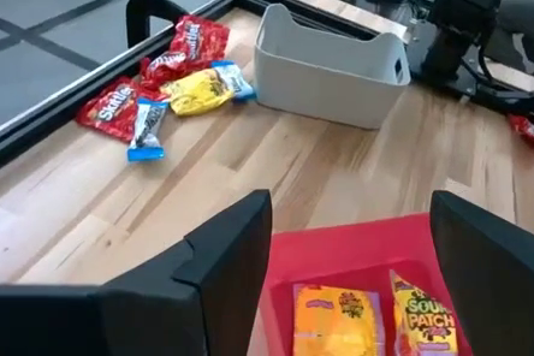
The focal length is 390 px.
The gripper's remaining advance to be level with the yellow candy packet at pixel (x=337, y=313) is 6.2 inches.
